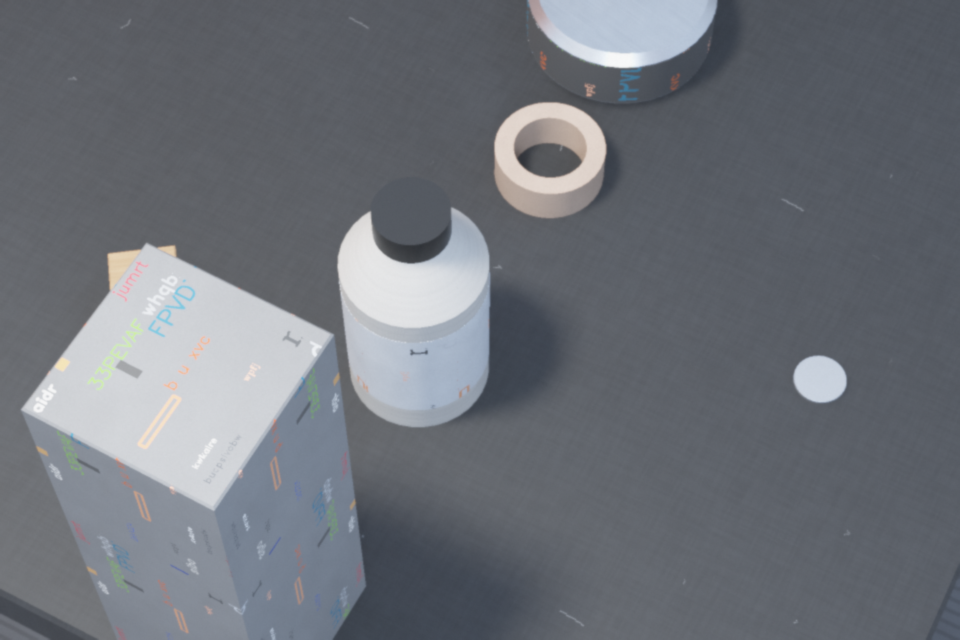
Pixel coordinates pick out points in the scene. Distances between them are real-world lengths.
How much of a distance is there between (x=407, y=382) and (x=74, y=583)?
15.3 cm

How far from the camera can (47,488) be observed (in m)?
0.829

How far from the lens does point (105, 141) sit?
3.004 ft

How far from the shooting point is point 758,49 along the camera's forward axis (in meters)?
0.941

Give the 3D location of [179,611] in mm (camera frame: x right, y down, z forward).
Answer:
(-104, 101, 710)

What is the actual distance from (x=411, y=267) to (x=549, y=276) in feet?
0.426

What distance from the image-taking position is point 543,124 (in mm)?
902

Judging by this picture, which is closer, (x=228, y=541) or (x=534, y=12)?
(x=228, y=541)

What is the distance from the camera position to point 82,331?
63.5cm

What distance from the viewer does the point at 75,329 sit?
0.867 meters

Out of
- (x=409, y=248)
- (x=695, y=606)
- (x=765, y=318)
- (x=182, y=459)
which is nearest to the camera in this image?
(x=182, y=459)

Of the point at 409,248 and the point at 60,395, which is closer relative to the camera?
the point at 60,395

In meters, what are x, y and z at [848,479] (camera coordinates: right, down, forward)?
(0.149, 0.065, 0.831)

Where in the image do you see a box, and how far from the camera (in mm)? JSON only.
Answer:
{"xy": [203, 461], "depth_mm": 612}

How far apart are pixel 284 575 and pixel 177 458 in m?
0.101

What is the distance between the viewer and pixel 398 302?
2.522 ft

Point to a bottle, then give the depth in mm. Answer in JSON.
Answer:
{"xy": [416, 305], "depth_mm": 769}

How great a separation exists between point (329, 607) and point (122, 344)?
0.179 meters

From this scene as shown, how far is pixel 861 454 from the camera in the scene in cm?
83.7
